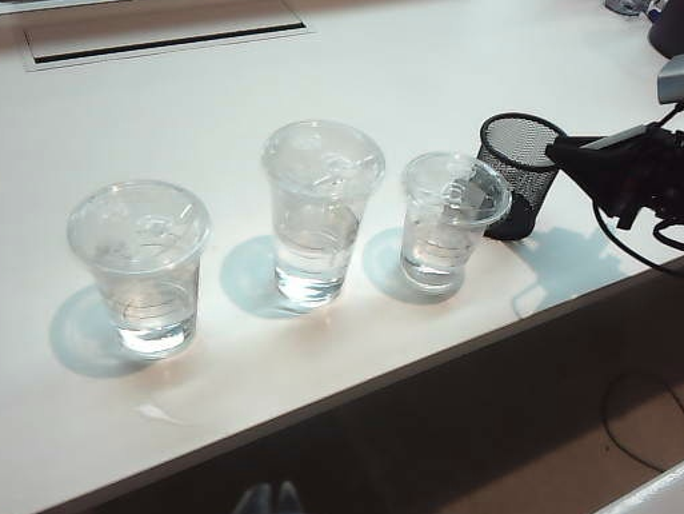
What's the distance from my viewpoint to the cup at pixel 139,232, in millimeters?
Roughly 426 mm.

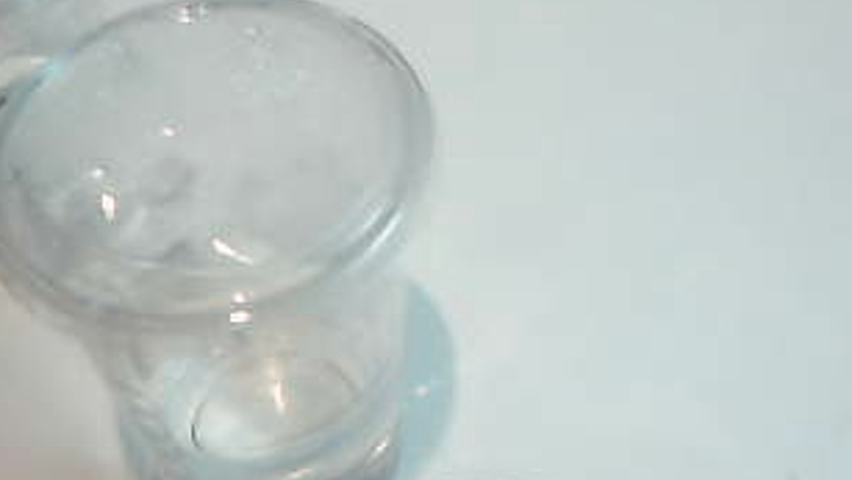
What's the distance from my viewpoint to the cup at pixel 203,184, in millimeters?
Roughly 259 mm.

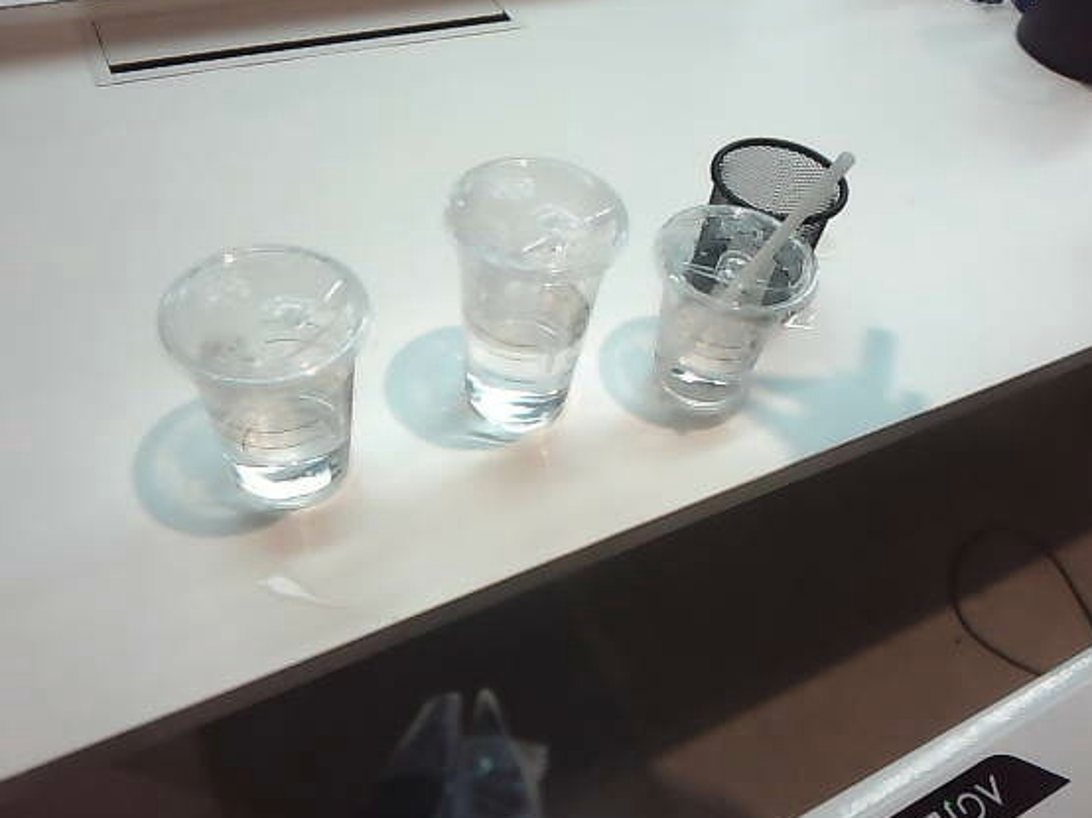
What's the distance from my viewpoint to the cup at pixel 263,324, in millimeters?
Roughly 427 mm.

